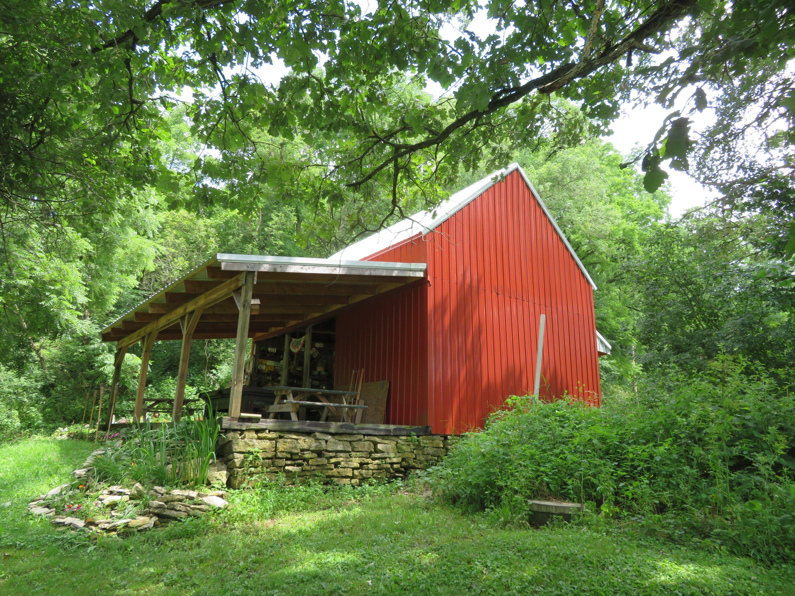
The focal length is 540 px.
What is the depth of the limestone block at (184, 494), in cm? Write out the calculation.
Edges: (169, 492), (197, 495)
Physical span ~ 32.3 cm
Span in pixels = sqrt((197 - 169)**2 + (495 - 492)**2) = 28 px
Distance from the camera = focal length * physical span / span in pixels = 540 * 32.3 / 28 = 622.9 cm
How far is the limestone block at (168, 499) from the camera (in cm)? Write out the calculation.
Edges: (156, 499), (185, 497)
Physical span ~ 32.9 cm
Span in pixels = sqrt((185 - 156)**2 + (499 - 497)**2) = 29 px
Distance from the camera = focal length * physical span / span in pixels = 540 * 32.9 / 29 = 612.6 cm
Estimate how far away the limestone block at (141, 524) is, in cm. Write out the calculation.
Edges: (127, 525), (157, 520)
Physical span ~ 32.7 cm
Span in pixels = sqrt((157 - 127)**2 + (525 - 520)**2) = 30 px
Distance from the camera = focal length * physical span / span in pixels = 540 * 32.7 / 30 = 588.6 cm
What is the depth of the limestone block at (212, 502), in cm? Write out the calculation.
Edges: (201, 497), (228, 504)
Physical span ~ 31.9 cm
Span in pixels = sqrt((228 - 201)**2 + (504 - 497)**2) = 28 px
Distance from the camera = focal length * physical span / span in pixels = 540 * 31.9 / 28 = 615.2 cm
